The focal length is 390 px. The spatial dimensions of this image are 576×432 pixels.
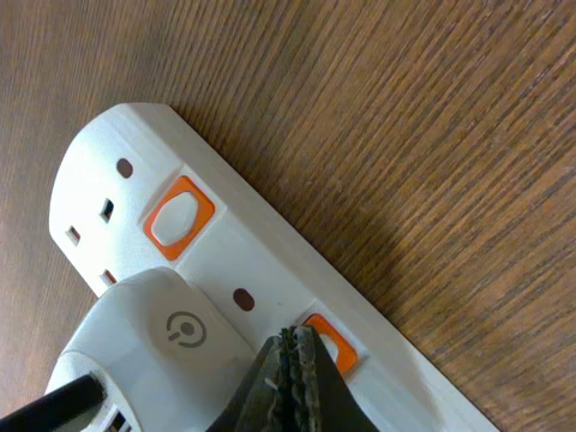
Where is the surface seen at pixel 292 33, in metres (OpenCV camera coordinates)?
(0.001, -0.052, 0.109)

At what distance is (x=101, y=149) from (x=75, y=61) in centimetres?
6.9

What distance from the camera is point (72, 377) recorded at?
0.088 metres

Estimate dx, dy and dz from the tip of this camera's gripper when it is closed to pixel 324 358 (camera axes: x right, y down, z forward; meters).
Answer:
(0.007, -0.005, -0.014)

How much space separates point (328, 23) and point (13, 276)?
0.810ft

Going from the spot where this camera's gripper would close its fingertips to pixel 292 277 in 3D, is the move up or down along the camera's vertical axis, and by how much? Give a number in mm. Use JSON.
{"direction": "up", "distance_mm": 19}

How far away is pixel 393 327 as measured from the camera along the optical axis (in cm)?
10.8

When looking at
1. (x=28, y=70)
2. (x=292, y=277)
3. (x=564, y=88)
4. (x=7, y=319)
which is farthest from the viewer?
(x=7, y=319)

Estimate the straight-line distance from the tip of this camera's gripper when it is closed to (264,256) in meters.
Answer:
0.026

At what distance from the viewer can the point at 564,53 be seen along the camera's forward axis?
0.257 ft

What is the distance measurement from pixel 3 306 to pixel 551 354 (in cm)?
31.0

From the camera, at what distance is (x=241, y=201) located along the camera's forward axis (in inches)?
4.45

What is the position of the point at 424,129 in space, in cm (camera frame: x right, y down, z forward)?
(3.4, -2.2, 9.6)

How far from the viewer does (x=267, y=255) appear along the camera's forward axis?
0.337 ft

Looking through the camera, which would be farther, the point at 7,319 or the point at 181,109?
the point at 7,319

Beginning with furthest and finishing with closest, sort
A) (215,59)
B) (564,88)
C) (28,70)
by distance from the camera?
1. (28,70)
2. (215,59)
3. (564,88)

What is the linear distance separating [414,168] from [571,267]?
41 mm

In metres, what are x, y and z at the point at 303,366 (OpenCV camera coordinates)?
(0.003, 0.029, 0.075)

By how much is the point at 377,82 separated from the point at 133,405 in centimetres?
9.4

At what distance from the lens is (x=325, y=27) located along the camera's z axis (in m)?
0.104

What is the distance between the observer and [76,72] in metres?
0.164

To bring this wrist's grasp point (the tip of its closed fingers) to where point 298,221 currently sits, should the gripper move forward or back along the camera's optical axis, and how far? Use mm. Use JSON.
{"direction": "forward", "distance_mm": 27}

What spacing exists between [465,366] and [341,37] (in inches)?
3.69

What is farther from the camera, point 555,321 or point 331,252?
point 331,252

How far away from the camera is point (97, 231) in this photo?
127 millimetres

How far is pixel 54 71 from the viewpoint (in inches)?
6.76

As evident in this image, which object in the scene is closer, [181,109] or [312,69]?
[312,69]
